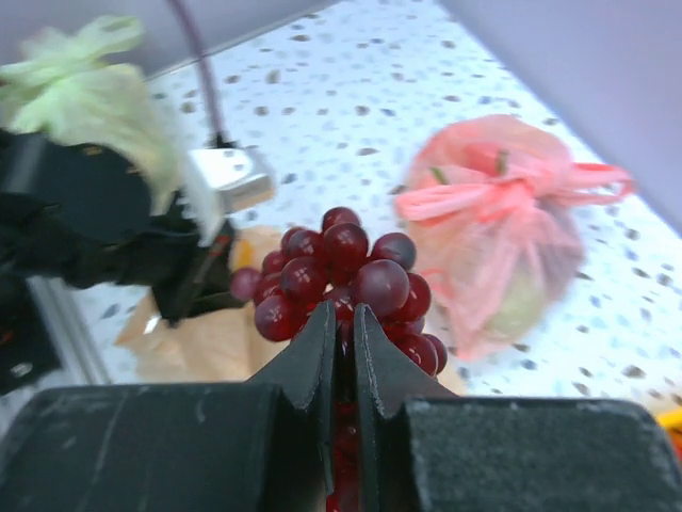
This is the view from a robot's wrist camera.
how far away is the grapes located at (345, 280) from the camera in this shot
roughly 164 mm
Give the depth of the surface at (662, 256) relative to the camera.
roughly 553 mm
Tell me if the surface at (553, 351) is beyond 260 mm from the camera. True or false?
true
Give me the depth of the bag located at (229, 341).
roughly 403 mm
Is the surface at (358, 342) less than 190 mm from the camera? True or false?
true
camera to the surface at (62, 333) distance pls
roughly 472 mm
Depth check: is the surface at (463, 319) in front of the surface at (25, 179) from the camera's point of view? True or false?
false
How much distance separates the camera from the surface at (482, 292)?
roughly 424 mm
